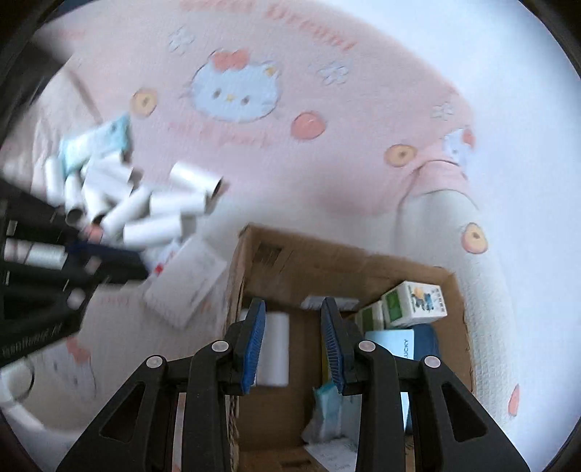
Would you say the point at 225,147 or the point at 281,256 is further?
the point at 225,147

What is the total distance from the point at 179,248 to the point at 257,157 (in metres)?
0.253

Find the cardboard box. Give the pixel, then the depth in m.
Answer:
[327, 251], 0.211 m

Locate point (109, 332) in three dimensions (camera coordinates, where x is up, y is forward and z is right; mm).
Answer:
(-127, 227, -271)

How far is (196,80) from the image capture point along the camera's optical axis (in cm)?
31.8

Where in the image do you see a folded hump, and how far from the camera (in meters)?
[454,203], 0.338 meters

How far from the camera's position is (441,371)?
0.184 feet

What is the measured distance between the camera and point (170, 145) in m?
0.392

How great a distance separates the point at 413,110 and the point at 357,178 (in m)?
0.218

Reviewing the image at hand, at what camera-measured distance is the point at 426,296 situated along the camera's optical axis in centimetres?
25.7

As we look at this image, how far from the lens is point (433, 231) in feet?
1.192

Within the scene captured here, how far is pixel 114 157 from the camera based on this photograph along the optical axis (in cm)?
32.6

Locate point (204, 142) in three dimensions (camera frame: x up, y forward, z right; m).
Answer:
(0.218, 0.408, -0.185)

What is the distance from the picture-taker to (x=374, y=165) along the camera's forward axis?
0.470 meters

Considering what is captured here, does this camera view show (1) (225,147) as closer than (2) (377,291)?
No

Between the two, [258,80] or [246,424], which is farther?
[258,80]

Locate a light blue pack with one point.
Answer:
(392, 345)

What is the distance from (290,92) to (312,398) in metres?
0.542

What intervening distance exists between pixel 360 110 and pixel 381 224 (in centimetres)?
25.7

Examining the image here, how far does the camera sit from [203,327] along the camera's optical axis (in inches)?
11.58
